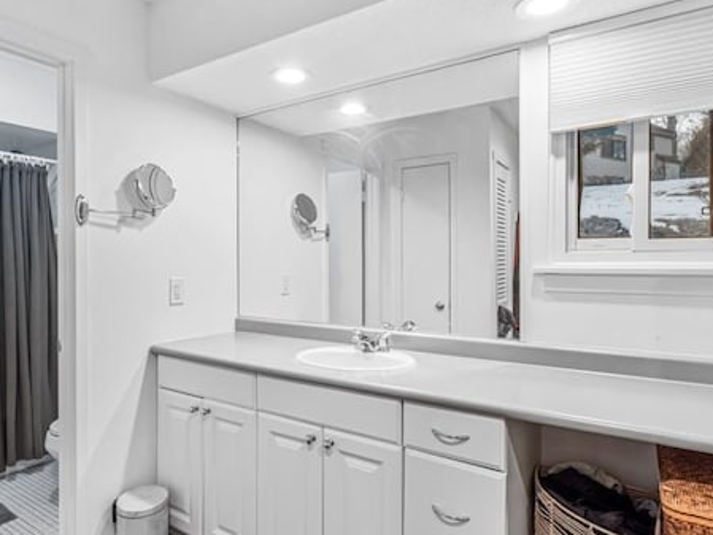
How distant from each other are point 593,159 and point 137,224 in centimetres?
182

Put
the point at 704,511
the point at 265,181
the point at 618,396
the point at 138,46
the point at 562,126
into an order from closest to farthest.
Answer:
1. the point at 704,511
2. the point at 618,396
3. the point at 562,126
4. the point at 138,46
5. the point at 265,181

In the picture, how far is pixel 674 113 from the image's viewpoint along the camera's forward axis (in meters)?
1.50

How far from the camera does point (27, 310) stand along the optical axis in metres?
2.77

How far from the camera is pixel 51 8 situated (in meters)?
1.74

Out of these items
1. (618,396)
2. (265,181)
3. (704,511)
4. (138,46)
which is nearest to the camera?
(704,511)

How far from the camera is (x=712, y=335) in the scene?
1.48 m

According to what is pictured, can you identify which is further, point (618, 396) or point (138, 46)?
point (138, 46)

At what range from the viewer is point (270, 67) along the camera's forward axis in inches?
76.7

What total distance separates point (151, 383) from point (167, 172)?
38.2 inches

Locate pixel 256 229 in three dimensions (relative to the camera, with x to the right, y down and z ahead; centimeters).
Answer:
(-55, -21, 252)

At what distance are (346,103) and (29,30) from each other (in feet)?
4.25

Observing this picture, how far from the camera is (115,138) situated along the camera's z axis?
195cm

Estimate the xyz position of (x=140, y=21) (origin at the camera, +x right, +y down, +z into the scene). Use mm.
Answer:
(-980, -1114, 2070)

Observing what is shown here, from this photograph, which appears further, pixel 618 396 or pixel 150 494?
pixel 150 494

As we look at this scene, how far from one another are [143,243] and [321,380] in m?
1.09

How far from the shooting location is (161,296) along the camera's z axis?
2121mm

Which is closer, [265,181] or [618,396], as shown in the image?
[618,396]

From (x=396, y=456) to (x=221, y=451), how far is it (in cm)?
76

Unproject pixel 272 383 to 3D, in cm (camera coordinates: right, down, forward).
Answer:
(-30, 41, 167)

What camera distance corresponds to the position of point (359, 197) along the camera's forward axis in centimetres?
226

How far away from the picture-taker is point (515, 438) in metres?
1.34

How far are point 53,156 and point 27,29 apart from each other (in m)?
2.02
